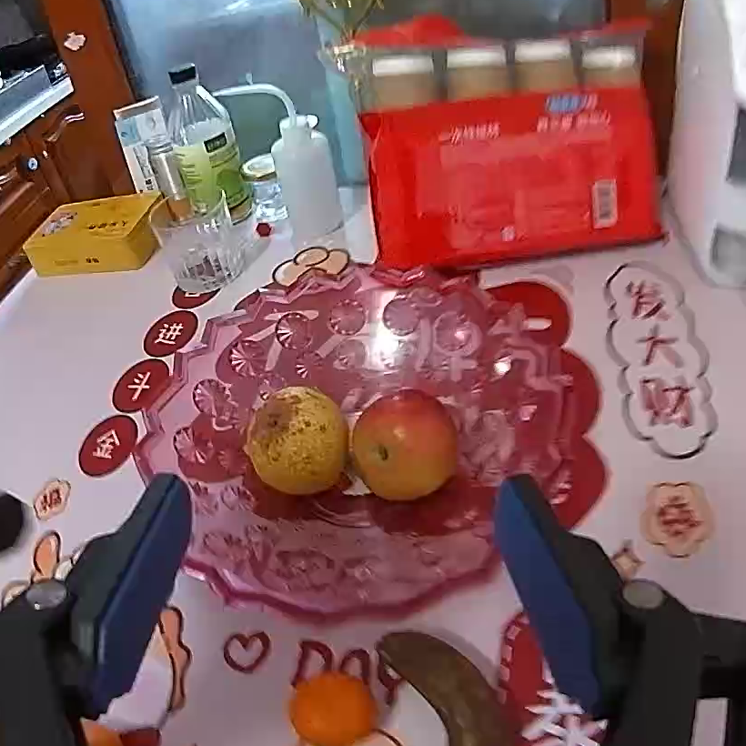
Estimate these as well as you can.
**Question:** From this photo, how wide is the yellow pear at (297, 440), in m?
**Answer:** 0.067 meters

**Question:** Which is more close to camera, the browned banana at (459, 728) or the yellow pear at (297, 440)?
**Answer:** the browned banana

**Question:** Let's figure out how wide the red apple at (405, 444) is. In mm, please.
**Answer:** 66 millimeters

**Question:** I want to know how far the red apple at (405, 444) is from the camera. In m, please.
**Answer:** 0.325 meters

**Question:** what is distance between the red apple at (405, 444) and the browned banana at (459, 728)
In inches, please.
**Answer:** 6.6 inches

